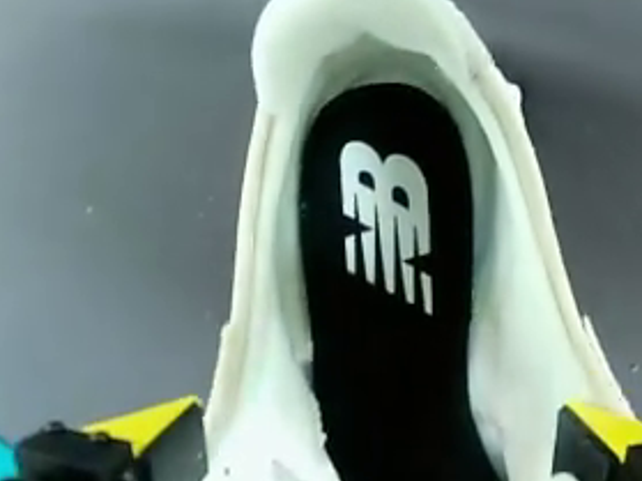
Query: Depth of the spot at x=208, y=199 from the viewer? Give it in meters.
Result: 0.224 m
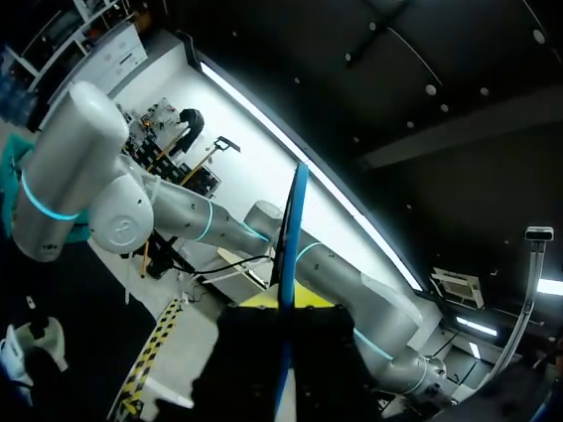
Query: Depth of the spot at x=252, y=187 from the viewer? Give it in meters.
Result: 3.081 m
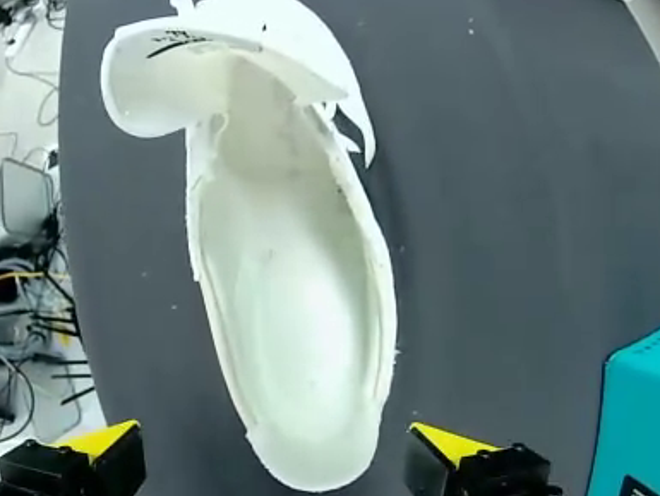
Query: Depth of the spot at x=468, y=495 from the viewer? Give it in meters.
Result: 0.065 m
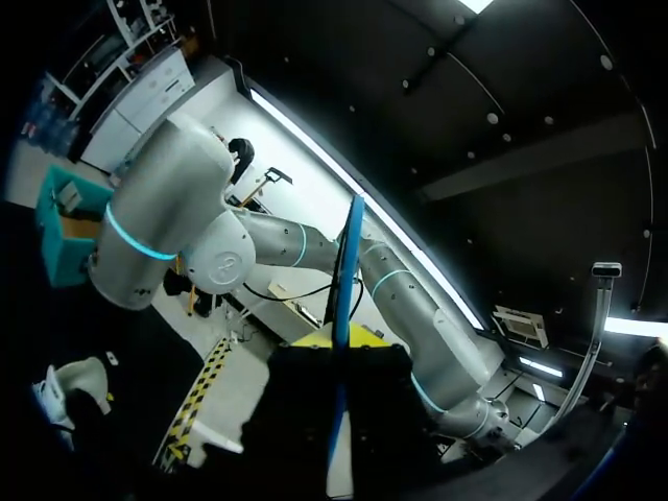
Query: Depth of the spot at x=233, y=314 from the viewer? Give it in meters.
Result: 2.663 m
